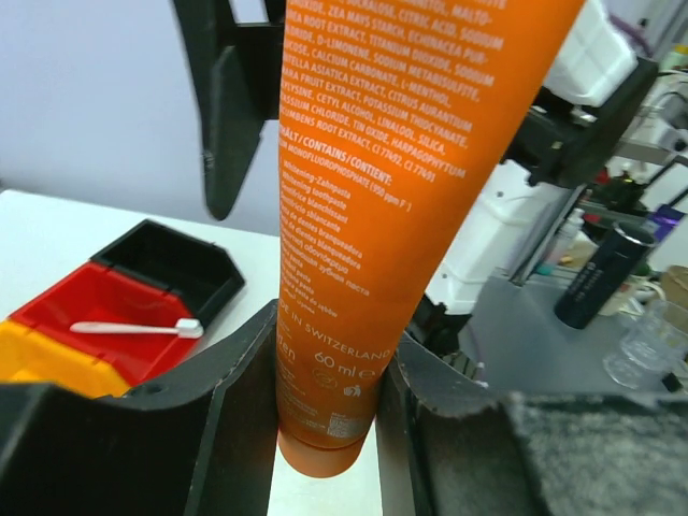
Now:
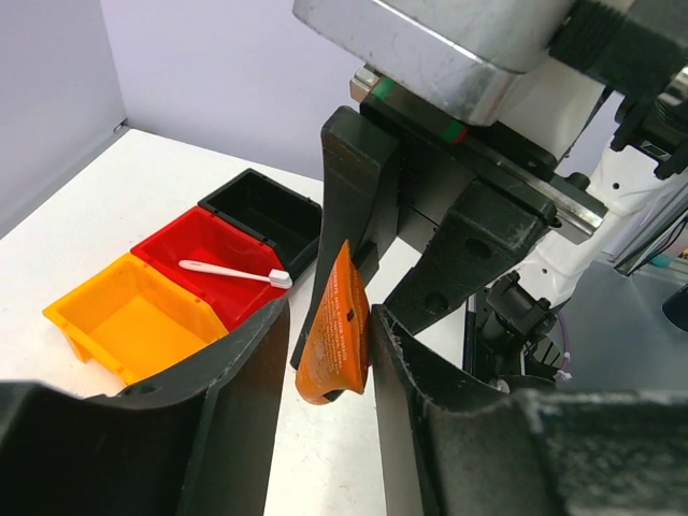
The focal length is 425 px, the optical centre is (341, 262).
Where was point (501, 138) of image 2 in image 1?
moved
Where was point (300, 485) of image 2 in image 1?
out of view
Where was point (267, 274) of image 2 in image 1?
[174, 325]
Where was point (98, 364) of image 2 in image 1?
out of view
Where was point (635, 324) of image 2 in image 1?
[534, 328]
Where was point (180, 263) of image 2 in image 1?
[72, 327]
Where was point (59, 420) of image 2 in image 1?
on the gripper
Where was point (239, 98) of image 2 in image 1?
[129, 149]
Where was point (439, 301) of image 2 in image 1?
moved
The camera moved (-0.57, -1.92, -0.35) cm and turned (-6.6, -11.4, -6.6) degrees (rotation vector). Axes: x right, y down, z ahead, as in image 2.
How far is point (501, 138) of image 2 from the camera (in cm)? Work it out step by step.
In image 1: it moved, so can't triangulate
Estimated depth: about 11.1 cm
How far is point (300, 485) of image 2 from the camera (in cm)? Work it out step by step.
In image 1: out of view, so can't triangulate
Estimated depth: about 46.4 cm
